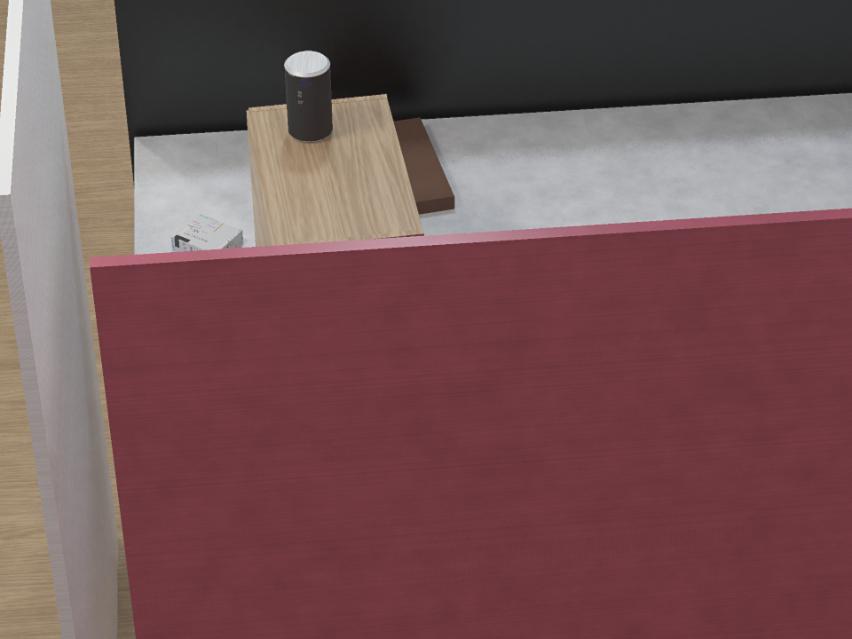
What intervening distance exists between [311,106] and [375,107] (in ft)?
0.478

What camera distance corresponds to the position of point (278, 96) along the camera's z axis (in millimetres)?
4044

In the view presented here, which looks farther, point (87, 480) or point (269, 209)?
point (87, 480)

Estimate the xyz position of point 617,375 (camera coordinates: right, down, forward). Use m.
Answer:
(0.248, 0.073, 3.123)

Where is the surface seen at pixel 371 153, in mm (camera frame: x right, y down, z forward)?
(-80, -242, 3508)

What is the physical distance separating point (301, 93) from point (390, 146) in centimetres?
15.6

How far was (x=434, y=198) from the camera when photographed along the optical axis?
3866mm

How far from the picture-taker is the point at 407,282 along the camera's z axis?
2.992 meters

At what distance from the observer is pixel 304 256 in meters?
2.952

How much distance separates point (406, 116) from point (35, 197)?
2.938 ft

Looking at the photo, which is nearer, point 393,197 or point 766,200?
point 393,197

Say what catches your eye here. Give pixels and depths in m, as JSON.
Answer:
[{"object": "box", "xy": [206, 235], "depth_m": 3.793}]

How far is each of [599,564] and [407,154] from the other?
35.92 inches

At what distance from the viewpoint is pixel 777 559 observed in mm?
3367

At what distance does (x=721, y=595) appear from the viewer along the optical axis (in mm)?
3403

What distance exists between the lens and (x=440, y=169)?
392.8cm

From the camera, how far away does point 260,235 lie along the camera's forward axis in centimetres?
359.6
